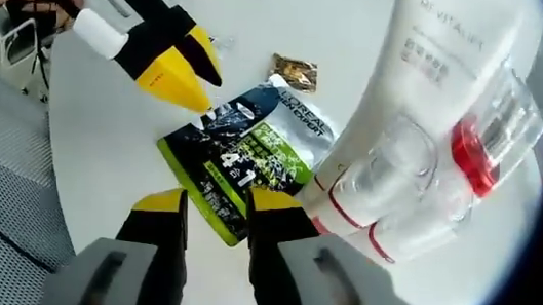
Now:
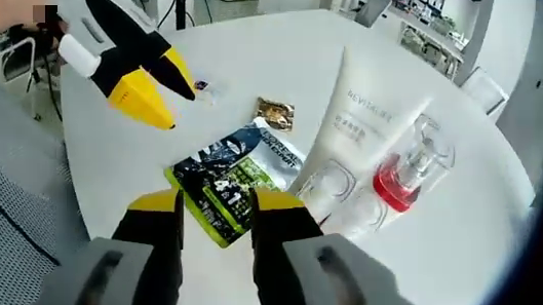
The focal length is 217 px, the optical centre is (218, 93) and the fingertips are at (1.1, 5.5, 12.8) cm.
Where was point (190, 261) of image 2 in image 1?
[192, 257]
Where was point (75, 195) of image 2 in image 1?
[53, 171]
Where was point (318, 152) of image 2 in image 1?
[379, 105]
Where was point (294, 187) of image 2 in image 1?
[329, 163]
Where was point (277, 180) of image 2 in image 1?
[302, 152]
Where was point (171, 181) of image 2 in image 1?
[167, 155]
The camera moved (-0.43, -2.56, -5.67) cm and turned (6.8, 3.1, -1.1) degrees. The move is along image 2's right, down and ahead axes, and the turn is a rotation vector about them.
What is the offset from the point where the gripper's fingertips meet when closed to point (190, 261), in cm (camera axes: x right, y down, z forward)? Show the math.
Match in image 1: (192, 257)
Lens distortion: too large to triangulate
Depth by eye ≈ 15.8 cm
Right of the camera ≈ -2.6 cm
Down from the camera ≈ 15.8 cm
Offset = (right, down, depth) - fingertips = (-2.6, 15.8, 15.8) - (1.1, 5.5, 12.8) = (-3.7, 10.3, 3.0) cm
Would closing now pinch that exact spot? no
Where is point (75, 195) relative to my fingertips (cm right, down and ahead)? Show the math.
Match in image 1: (53, 171)
Lens distortion: too large to triangulate
Depth by eye ≈ 19.8 cm
Right of the camera ≈ -17.2 cm
Down from the camera ≈ 12.3 cm
Offset = (right, down, depth) - fingertips = (-17.2, 12.3, 19.8) - (1.1, 5.5, 12.8) = (-18.3, 6.8, 7.0) cm
Would closing now pinch that exact spot? no
